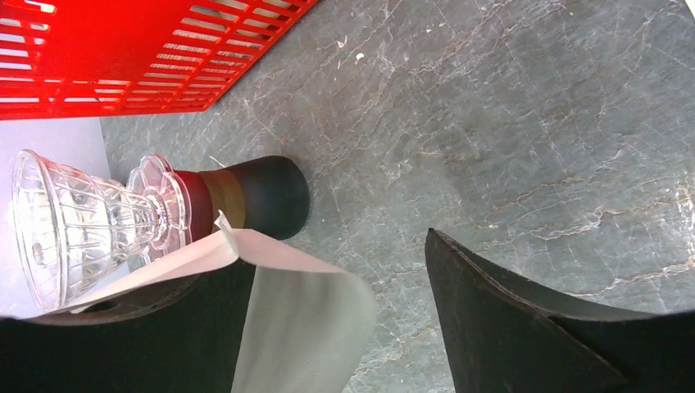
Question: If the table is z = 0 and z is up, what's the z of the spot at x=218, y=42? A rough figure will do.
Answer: ~7 cm

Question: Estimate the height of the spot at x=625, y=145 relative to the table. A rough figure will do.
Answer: ~0 cm

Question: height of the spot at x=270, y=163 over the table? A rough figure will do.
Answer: ~3 cm

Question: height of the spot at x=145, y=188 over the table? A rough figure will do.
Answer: ~14 cm

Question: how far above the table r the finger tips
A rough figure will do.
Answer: ~15 cm

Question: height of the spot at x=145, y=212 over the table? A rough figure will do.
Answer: ~15 cm

